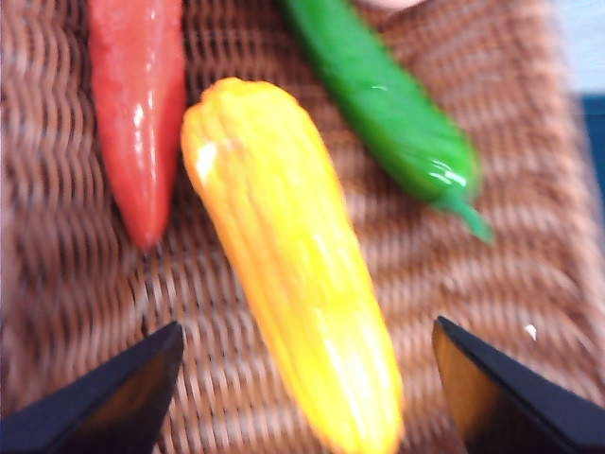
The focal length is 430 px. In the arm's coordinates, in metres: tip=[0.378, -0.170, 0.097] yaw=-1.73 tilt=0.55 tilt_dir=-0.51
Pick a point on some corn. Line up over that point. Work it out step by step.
Corn: pixel (294, 285)
Where the gripper would land: (302, 326)
Gap right in the picture ≈ -0.003 m
Gap up in the picture ≈ 0.013 m
Picture right, in the arm's axes = (cos(yaw), sin(yaw)) = (cos(-1.73), sin(-1.73)) = (-0.159, -0.987)
Picture up, in the arm's axes = (-sin(yaw), cos(yaw)) = (0.987, -0.159)
Move = gap right · picture right + gap up · picture up = -0.003 · (-0.159, -0.987) + 0.013 · (0.987, -0.159) = (0.013, 0.001) m
Goal = tip + move = (0.378, -0.170) + (0.013, 0.001) = (0.391, -0.169) m
Distance to move = √(0.013² + 0.001²) = 0.013 m
Already lined up (within 0.02 m)? 0.013 < 0.02, so yes
